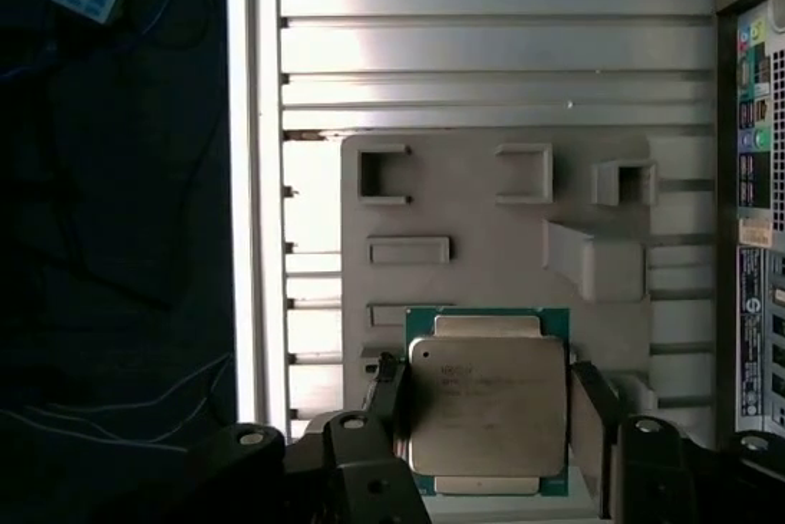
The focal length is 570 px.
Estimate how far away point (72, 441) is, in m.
1.207
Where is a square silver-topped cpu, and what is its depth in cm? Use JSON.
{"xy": [490, 417], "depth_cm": 14.9}
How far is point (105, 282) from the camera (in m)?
1.189
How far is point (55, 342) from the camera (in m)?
1.194
